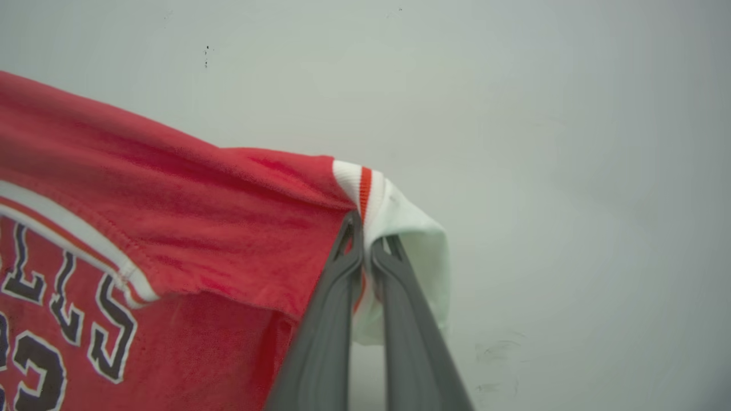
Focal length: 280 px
So how far away from us is the spot at pixel (547, 355) in this picture? I need it in cm. Round it. Digits only.
Answer:
54
I need to know: is the spot at pixel (587, 19) over 30 centimeters from the camera? Return a boolean.
Answer:
true
Would you say the spot at pixel (450, 147) sits under 90 centimeters away from the camera? Return a boolean.
Answer:
true
How far apart are the spot at pixel (587, 19) and the spot at pixel (579, 160) in real space, point to point? I need it in cm. Round it. Digits only.
Answer:
20
What is the depth value of the spot at pixel (627, 272)? I need it in cm. Round it. Digits only.
Answer:
48
Give me the depth of the spot at pixel (382, 41). I need it in cm. Round it. Digits only.
Answer:
42
Estimate the camera's range to the spot at pixel (193, 101). I need it in cm. Round it. Digits only.
Answer:
47
